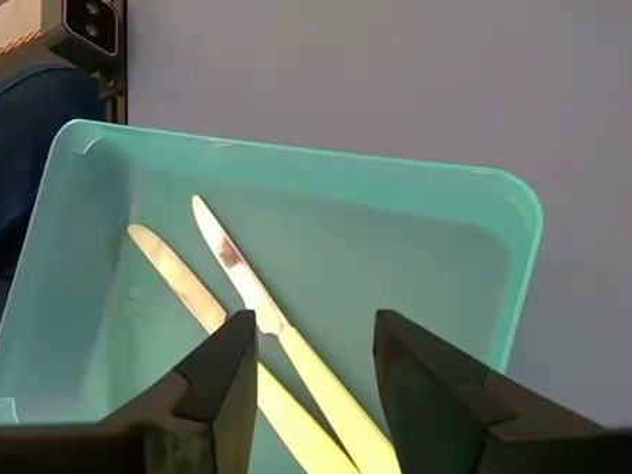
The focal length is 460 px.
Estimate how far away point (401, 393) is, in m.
0.09
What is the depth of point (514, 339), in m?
0.20
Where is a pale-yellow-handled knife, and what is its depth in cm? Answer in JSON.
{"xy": [316, 452], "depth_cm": 22.8}
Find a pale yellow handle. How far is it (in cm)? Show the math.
Location: (367, 444)
Opposite edges: (332, 427), (362, 409)
Apparent size = sqrt((362 - 332)^2 + (427 - 409)^2) = 35 px
Real size: about 1.8 cm
Depth = focal length * real size / apparent size = 460 * 1.8 / 35 = 23.7 cm
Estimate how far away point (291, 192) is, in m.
0.26
